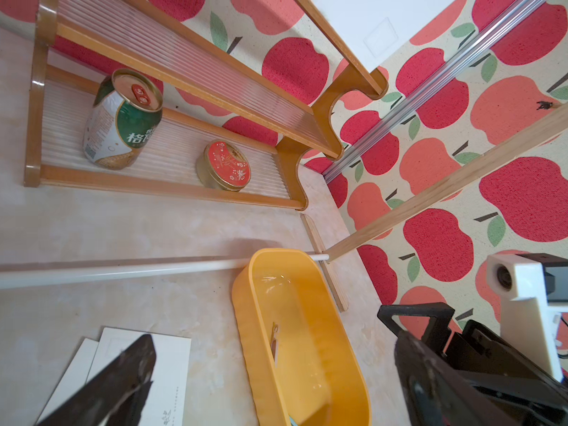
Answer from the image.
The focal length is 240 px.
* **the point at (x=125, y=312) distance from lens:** 0.25 m
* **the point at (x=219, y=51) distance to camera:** 0.37 m
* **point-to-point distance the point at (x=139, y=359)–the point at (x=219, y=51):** 0.42 m
